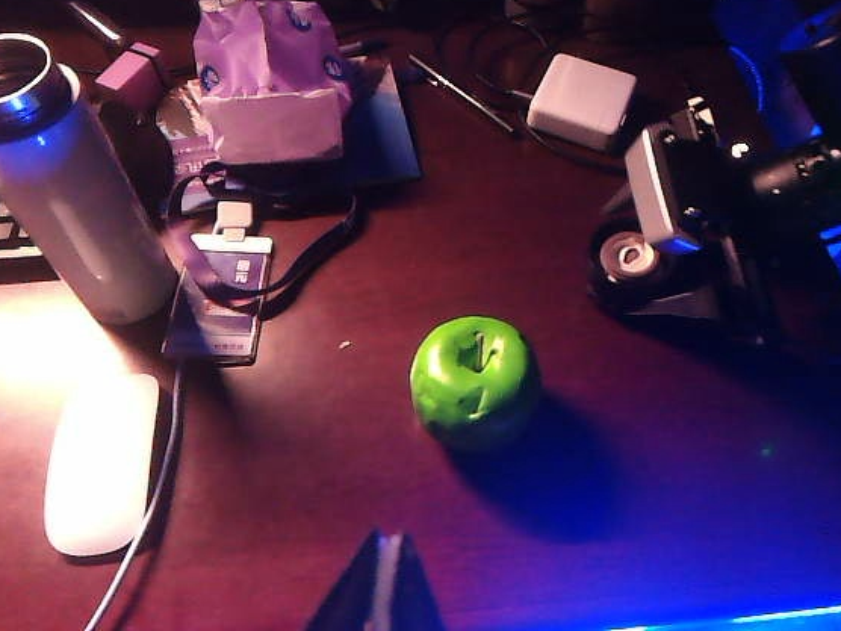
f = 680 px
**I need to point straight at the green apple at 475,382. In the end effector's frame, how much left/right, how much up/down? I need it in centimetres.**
1.9 centimetres right, then 16.9 centimetres down

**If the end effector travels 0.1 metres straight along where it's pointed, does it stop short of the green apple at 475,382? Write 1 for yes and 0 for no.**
1

